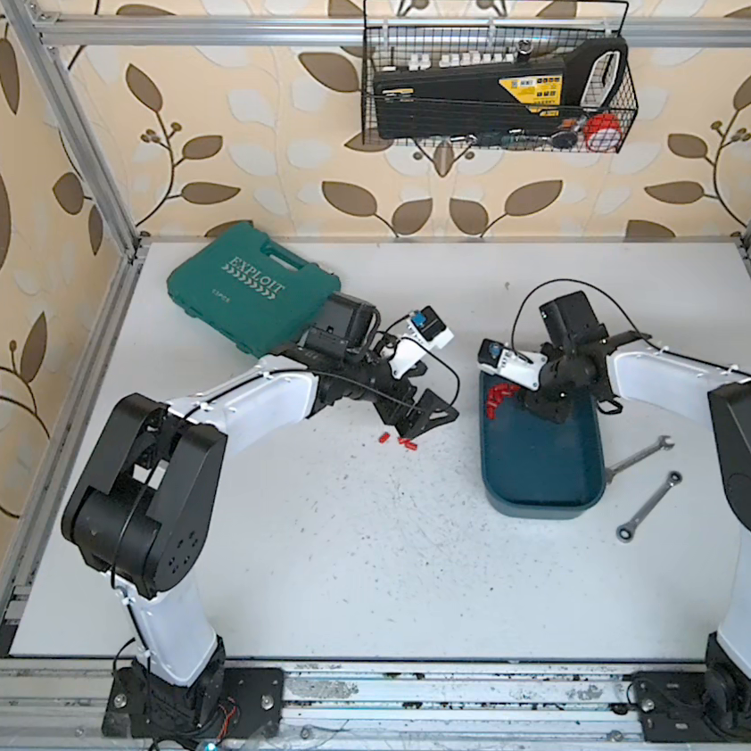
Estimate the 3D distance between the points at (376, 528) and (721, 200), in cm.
85.0
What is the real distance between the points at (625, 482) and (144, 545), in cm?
68.2
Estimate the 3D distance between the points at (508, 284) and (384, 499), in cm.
45.2
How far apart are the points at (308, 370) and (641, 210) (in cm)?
79.2
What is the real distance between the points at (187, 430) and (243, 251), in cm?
67.4
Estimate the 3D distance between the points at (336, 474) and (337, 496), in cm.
3.3
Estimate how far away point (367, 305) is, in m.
0.77
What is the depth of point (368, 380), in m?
0.80
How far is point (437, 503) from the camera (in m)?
0.92
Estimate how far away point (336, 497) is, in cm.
92.2
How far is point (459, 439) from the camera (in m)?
0.98
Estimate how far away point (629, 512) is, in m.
0.90
